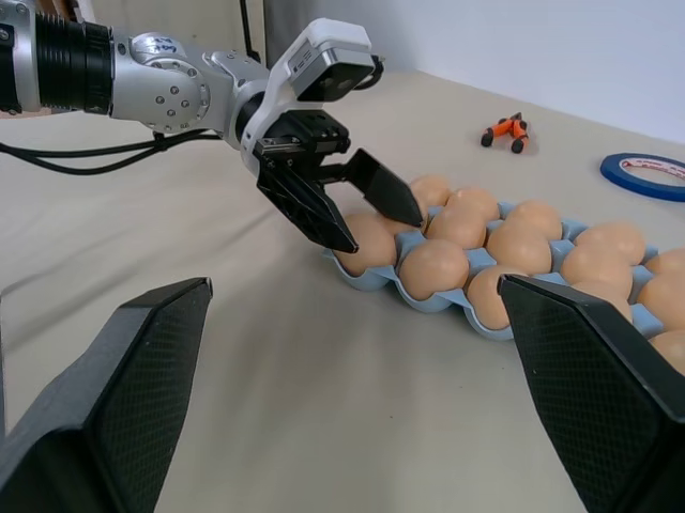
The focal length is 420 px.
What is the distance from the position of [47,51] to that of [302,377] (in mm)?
226

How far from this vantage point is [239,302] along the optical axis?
29.0 cm

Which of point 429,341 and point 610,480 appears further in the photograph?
point 429,341

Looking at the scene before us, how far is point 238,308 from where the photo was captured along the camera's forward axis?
285 millimetres

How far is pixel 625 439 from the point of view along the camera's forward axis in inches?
2.41

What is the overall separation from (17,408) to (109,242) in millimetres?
160

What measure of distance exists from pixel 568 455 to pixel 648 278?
244 mm

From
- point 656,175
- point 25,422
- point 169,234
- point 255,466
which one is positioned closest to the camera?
point 25,422

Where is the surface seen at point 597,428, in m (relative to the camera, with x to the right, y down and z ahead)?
(0.042, 0.028, 0.067)

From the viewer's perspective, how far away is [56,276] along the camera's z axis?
309mm

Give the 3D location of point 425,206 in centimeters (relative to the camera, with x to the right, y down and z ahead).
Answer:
(6.9, -3.7, 33.2)

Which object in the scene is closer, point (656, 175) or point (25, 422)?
point (25, 422)

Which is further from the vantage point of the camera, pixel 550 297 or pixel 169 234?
pixel 169 234

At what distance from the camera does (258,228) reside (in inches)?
14.57

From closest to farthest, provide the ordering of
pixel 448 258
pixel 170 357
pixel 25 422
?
pixel 25 422, pixel 170 357, pixel 448 258

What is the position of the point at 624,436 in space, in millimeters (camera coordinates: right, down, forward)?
(42, 27, 61)

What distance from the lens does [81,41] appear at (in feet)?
0.78

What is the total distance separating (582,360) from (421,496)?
14.6cm

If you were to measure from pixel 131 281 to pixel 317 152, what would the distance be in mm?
164

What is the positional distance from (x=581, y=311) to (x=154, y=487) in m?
0.08

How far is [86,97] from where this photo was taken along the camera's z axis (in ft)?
0.81

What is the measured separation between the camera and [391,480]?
19.1cm

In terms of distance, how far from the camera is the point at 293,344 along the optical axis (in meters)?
0.26
